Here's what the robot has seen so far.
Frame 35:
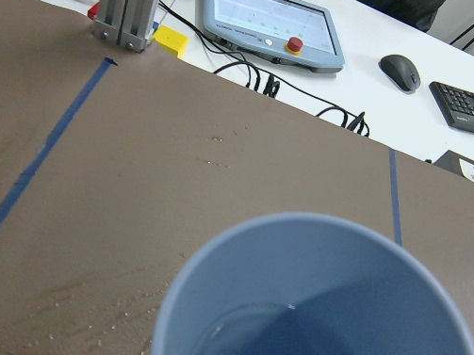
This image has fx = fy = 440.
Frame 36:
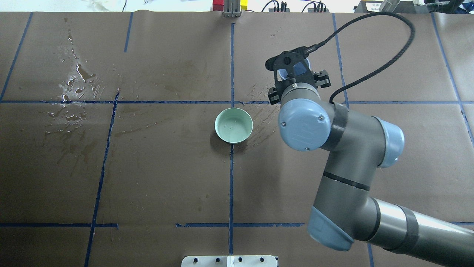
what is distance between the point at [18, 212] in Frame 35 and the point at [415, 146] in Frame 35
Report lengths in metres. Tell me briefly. Just about 0.702m.
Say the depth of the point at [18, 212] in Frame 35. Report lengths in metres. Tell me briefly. About 0.378m.
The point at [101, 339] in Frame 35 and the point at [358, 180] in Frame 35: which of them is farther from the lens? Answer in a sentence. It would be the point at [358, 180] in Frame 35.
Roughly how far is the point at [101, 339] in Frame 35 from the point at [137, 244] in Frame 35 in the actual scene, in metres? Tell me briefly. Estimated: 0.087m.
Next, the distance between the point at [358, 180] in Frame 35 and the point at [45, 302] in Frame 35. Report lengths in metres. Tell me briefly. Roughly 0.380m.
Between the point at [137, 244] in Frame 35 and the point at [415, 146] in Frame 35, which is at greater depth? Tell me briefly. The point at [415, 146] in Frame 35, by depth.
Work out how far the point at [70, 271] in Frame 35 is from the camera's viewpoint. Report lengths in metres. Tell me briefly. Approximately 0.363m.
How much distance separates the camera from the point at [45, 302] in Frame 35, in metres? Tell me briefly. About 0.342m.
